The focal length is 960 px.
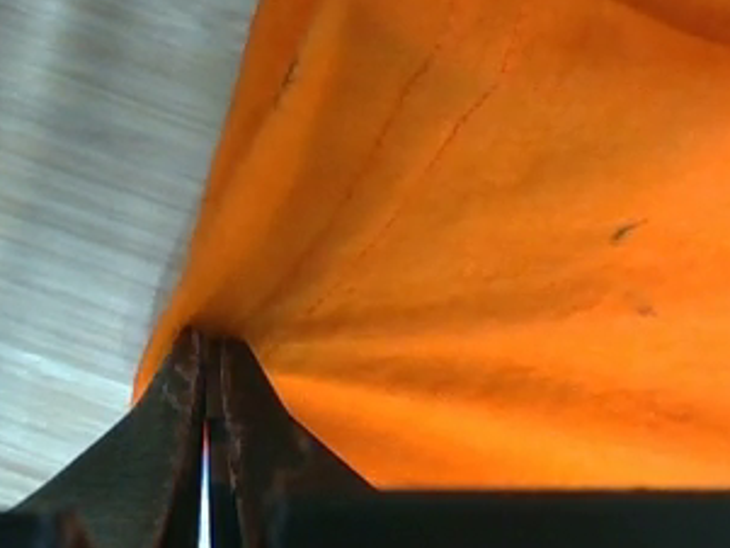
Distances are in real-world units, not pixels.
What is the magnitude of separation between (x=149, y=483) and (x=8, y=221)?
69 mm

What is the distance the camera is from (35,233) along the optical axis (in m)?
0.14

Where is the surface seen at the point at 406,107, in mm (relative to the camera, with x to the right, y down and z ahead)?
(5, -21, 122)

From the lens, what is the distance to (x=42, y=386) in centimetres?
16.4

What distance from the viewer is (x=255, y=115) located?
126 mm

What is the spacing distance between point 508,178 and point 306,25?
0.107ft

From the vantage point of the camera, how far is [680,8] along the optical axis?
0.378 ft

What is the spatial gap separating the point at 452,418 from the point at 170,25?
0.07 metres

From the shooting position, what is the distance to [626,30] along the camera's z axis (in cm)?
11.5

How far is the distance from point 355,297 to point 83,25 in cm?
5.4

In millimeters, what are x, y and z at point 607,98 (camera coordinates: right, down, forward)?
(29, -21, 118)

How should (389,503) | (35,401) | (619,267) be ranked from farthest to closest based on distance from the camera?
(35,401), (619,267), (389,503)

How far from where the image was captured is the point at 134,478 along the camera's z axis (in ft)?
0.29

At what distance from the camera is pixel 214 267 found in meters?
0.14

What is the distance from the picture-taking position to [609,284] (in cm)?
13.7

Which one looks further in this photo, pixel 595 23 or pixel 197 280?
pixel 197 280

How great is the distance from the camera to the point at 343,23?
11.6 centimetres

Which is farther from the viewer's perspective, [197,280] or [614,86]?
[197,280]

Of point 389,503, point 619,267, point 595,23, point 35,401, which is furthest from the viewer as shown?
point 35,401

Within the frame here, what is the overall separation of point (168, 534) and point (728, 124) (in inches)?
3.24

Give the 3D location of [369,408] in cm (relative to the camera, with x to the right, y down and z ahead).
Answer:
(0.0, 2.1, 15.2)

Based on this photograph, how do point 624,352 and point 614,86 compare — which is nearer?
point 614,86

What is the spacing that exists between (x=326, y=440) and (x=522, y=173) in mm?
58
